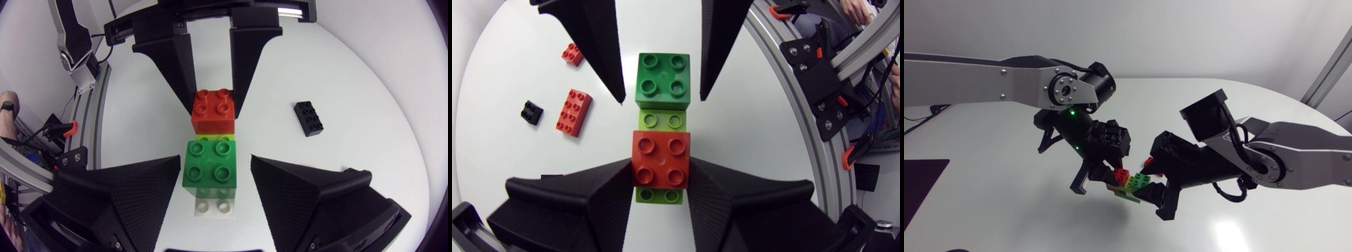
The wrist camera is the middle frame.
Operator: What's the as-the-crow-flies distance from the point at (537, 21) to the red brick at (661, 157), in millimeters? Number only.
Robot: 463
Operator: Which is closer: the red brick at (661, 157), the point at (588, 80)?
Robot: red brick at (661, 157)
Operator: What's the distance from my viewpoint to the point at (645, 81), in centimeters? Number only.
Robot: 10.1
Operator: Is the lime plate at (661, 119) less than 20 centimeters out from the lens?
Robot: yes
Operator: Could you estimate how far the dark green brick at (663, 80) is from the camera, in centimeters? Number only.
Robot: 10.4
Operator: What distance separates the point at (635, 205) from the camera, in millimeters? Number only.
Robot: 209
